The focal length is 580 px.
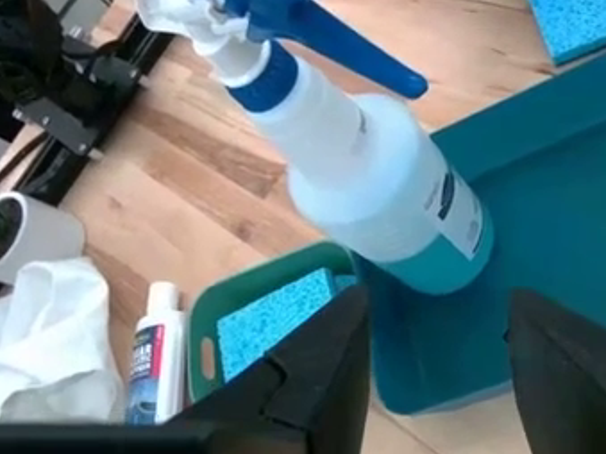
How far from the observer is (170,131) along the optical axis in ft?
2.279

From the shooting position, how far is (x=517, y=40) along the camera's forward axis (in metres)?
0.482

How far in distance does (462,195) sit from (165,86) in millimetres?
475

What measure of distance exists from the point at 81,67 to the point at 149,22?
0.551 metres

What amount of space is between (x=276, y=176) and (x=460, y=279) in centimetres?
23.5

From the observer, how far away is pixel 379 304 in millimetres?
419

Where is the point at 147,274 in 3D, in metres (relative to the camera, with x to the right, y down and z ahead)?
(-0.156, 0.048, 0.627)

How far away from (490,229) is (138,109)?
19.39 inches

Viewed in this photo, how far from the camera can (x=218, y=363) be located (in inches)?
19.28

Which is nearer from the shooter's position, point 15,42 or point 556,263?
point 556,263

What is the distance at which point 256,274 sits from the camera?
18.98 inches

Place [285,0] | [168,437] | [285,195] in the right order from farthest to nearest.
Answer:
[285,195], [285,0], [168,437]

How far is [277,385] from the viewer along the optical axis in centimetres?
6.9

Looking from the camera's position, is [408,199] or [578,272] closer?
[408,199]

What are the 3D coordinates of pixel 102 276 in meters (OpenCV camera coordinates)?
(-0.212, 0.052, 0.664)

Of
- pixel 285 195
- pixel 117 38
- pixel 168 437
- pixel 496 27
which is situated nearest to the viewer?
pixel 168 437

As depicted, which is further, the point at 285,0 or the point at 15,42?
the point at 15,42

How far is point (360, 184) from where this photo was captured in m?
0.313

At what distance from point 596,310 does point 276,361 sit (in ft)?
1.177

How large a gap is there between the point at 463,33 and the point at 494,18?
3.0cm

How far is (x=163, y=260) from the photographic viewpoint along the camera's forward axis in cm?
62.2

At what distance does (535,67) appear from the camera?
0.463 meters

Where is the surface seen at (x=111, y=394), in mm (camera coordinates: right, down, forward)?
(-169, 150, 556)
